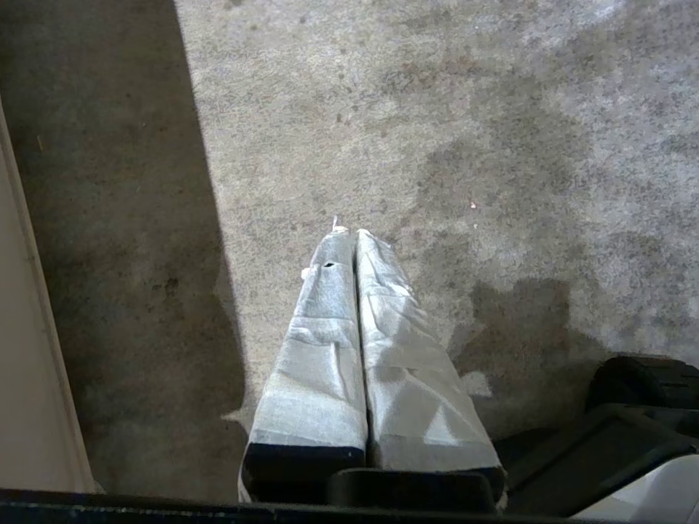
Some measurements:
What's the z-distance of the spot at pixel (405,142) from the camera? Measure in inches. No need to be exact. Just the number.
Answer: 21
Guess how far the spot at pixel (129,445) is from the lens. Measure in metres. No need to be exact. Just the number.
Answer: 0.55
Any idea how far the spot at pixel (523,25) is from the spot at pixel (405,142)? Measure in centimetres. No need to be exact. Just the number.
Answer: 18
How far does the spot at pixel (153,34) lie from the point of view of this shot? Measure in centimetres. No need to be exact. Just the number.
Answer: 51
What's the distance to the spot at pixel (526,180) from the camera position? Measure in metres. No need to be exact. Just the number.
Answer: 0.54
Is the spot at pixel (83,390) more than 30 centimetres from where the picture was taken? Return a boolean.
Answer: True
